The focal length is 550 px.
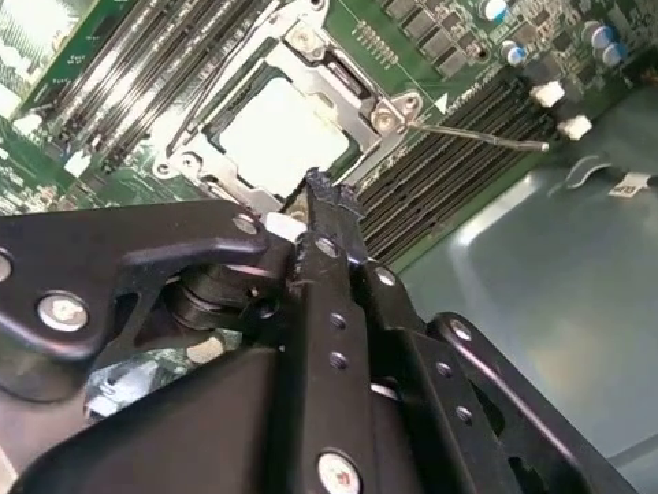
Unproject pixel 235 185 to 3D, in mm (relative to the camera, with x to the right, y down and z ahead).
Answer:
(-40, -27, 233)

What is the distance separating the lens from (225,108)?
216 millimetres

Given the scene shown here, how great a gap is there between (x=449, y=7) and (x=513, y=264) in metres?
0.105

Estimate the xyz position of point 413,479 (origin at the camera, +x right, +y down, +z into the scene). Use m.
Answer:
(0.012, 0.033, 0.078)

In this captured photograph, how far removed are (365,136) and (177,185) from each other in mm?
86

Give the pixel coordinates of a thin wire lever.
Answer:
(483, 137)

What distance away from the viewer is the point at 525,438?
10.2cm

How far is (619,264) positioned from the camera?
0.633ft

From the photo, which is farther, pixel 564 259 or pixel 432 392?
pixel 564 259

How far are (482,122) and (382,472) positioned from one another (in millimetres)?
185

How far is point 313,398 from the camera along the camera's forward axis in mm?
72

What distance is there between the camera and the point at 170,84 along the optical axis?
0.691ft

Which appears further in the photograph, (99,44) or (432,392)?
(99,44)

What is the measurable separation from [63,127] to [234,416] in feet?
0.592

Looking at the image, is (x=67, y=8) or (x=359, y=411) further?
(x=67, y=8)

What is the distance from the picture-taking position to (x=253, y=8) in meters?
0.200

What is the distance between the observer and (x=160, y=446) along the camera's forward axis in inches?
2.41

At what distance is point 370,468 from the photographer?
0.066 meters
